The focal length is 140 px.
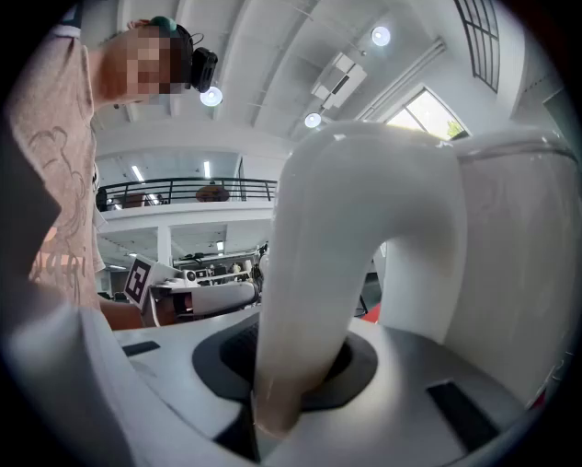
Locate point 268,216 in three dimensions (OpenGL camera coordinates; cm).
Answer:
(-54.4, 39.1, -323.6)

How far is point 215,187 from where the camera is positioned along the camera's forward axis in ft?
9.807

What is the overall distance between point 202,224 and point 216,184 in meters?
1.055

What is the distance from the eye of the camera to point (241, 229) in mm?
3492

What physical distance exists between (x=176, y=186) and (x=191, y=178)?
15.31 inches

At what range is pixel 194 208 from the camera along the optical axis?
243.2 cm

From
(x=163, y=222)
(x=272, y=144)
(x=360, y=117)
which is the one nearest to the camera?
(x=163, y=222)

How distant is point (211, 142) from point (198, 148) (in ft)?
1.365

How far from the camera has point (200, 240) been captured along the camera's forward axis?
150.41 inches

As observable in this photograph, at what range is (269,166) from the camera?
13.159ft

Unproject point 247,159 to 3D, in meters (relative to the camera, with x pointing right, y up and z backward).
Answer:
(-1.282, 2.178, -3.731)

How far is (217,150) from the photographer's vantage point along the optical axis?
338.5 cm

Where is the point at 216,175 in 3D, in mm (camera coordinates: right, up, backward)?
(-2932, 2275, -4853)

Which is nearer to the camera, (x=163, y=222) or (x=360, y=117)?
(x=163, y=222)

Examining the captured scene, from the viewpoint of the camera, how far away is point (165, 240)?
2.052 m

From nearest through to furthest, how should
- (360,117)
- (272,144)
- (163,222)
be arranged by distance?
1. (163,222)
2. (360,117)
3. (272,144)

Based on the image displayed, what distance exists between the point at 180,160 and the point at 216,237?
308.1 cm

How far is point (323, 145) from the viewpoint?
3.89 inches

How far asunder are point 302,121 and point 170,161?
4.740 metres

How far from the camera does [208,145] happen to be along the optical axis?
3215 millimetres

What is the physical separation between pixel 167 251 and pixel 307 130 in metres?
5.256

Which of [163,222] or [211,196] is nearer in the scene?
[163,222]
